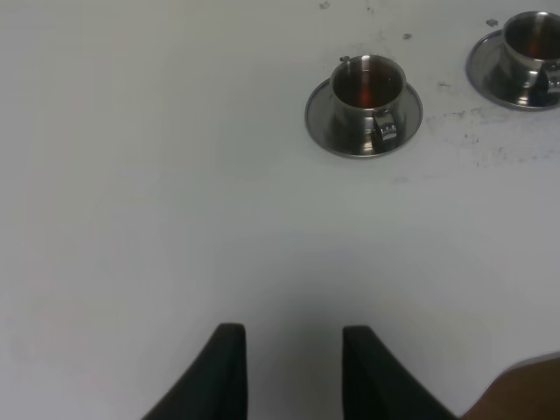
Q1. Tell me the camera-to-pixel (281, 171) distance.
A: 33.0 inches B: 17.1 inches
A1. B

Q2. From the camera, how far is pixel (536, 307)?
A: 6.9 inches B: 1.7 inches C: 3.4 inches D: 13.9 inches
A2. D

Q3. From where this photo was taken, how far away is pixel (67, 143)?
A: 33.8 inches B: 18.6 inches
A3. B

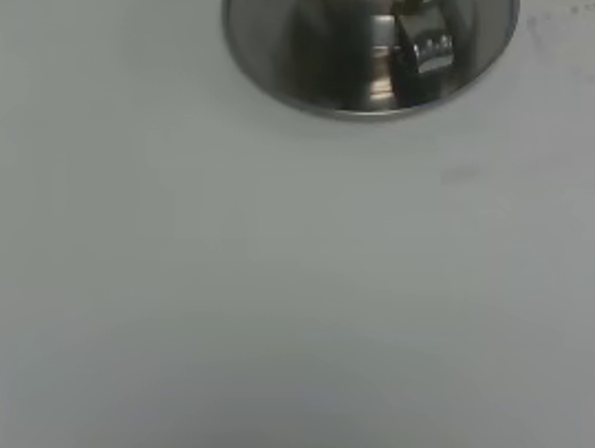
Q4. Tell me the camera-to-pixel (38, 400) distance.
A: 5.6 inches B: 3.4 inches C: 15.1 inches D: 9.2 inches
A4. C

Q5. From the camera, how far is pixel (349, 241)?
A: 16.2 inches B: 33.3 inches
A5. A

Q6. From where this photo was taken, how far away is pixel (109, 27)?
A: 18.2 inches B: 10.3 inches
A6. A

